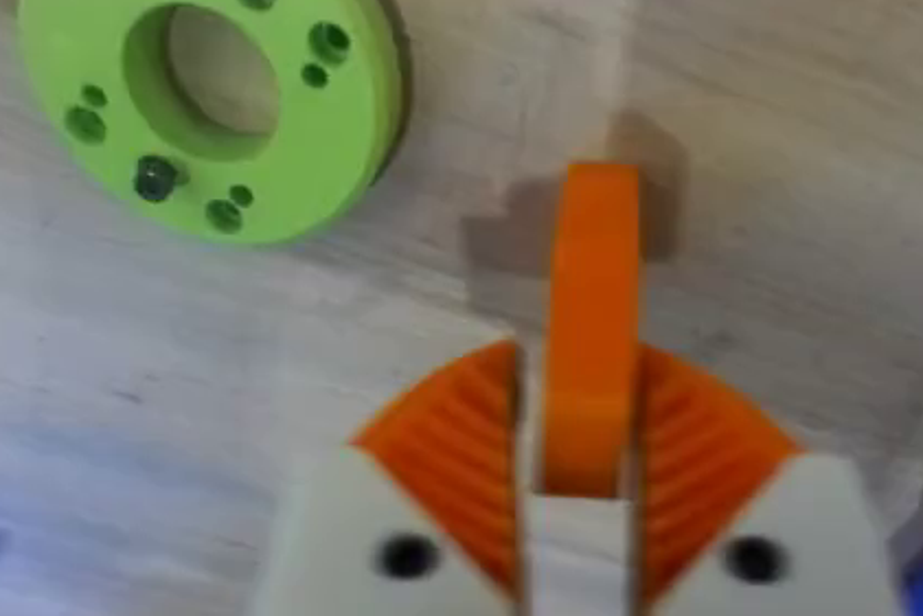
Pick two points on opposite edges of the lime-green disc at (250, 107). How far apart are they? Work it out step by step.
Actual size ≈ 8.9 cm
Opposite edges: (44, 107), (397, 107)
Apparent size = 397 − 44 = 353 px
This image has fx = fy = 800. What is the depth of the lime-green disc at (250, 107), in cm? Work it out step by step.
Distance = focal length × actual size ÷ apparent size = 800 × 8.9 ÷ 353 = 20.2 cm
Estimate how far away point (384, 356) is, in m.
0.267
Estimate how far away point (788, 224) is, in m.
0.233
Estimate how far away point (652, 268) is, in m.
0.243
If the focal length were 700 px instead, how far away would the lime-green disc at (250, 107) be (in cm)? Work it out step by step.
Distance = focal length × actual size ÷ apparent size = 700 × 8.9 ÷ 353 = 17.6 cm
